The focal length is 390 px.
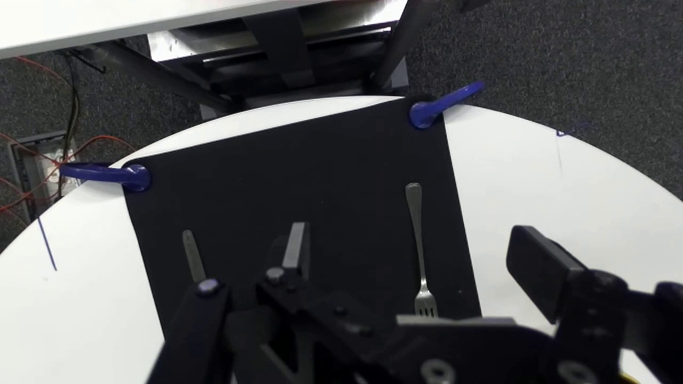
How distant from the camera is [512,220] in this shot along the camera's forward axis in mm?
430

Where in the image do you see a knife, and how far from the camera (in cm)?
(193, 256), 44.0 cm

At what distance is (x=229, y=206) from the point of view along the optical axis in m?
0.434

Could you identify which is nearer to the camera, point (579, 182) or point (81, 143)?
point (579, 182)

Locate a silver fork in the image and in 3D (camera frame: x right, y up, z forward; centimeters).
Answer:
(417,224), at (8.2, -3.3, 43.0)

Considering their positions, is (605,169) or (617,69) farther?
(617,69)

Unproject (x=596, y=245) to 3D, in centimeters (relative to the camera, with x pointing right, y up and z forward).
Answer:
(28.2, -5.7, 43.4)

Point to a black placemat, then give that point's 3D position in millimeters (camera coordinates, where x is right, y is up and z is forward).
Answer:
(341, 176), at (-1, 19, 427)

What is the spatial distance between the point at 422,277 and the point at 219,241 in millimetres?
232

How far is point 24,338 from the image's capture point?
452mm

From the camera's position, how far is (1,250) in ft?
3.911

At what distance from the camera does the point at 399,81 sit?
108.0 centimetres

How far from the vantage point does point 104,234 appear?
0.441 m

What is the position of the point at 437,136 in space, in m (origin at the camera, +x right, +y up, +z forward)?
(0.103, 0.063, 0.423)

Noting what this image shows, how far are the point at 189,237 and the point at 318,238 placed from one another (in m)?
0.145

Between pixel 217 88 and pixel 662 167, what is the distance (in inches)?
49.52

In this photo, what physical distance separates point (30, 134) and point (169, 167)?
1.044 m

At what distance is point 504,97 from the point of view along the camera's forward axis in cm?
109.5

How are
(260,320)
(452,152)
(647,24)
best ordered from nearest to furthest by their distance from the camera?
(260,320) < (452,152) < (647,24)

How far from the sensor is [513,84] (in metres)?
1.091
